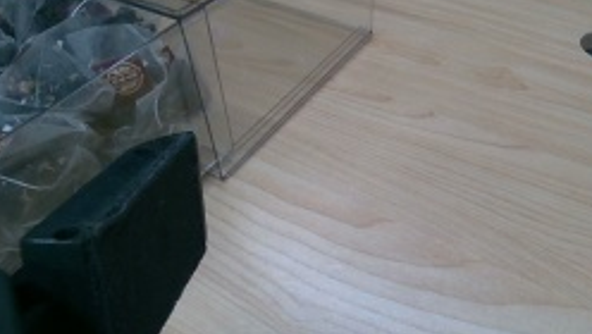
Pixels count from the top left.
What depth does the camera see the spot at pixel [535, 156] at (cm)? 30.8cm.
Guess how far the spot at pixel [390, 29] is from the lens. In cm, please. 42.4cm.
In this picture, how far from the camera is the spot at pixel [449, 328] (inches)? 9.3in.
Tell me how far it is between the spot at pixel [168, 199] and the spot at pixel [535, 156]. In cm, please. 27.9cm.
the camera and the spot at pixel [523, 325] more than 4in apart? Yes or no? Yes.
